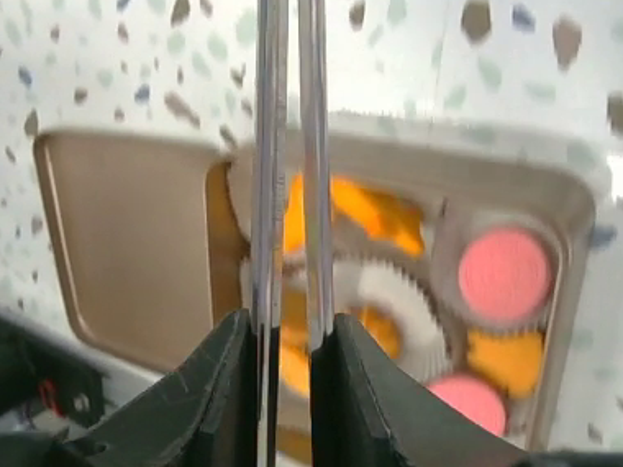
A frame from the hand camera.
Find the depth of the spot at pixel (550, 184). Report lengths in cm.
30.0 cm

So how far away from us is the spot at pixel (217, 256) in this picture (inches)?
14.8 in

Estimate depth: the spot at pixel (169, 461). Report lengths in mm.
58 mm

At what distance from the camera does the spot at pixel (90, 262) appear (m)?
0.510 m

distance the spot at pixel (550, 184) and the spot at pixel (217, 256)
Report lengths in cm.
18.5 cm

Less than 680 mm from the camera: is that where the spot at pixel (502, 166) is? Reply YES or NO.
YES

